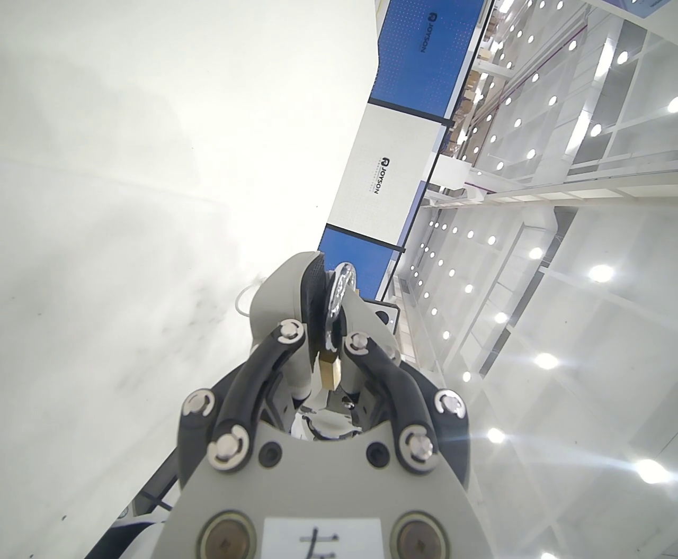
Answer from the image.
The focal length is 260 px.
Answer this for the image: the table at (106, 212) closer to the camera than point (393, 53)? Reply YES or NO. YES
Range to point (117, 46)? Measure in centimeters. approx. 8.4 cm
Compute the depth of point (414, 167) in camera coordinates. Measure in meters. approx. 2.699 m
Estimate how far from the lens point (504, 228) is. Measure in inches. approx. 333.7 in
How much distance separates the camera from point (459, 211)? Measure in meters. approx. 9.954 m
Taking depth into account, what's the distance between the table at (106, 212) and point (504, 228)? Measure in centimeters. approx. 1050.4 cm
